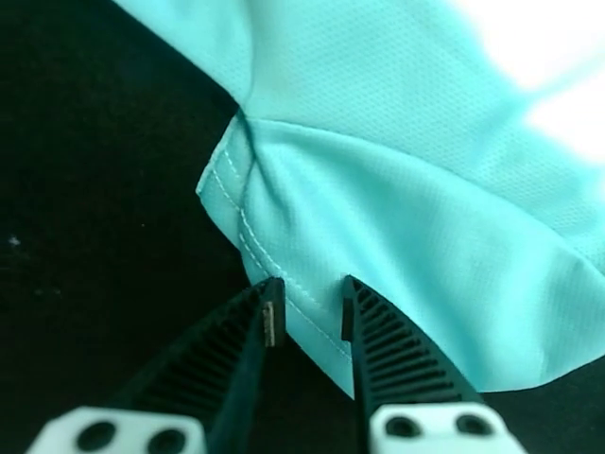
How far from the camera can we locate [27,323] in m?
0.160

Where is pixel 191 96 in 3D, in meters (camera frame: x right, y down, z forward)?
(-0.032, -0.038, 0.130)

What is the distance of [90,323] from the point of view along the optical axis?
6.29 inches

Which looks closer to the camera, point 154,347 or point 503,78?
point 503,78

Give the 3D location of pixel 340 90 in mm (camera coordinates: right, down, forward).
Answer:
(12, -37, 120)

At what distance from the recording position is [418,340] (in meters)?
0.100

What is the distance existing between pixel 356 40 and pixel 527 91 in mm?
53

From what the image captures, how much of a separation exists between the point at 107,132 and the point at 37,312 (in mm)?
75

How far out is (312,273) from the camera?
0.457ft

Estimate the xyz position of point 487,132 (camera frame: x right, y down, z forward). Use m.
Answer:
(0.054, -0.025, 0.124)

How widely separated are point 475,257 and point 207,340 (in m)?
0.087

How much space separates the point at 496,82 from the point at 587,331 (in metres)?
0.088

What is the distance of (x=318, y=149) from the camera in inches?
4.98

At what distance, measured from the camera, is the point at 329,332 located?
0.149 m

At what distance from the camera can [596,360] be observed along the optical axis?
0.162 meters

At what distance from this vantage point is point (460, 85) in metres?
0.119

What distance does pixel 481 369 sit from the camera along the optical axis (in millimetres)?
152

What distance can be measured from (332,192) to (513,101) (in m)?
0.059

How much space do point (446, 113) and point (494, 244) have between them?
0.146ft

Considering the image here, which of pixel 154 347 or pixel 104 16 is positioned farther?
pixel 154 347
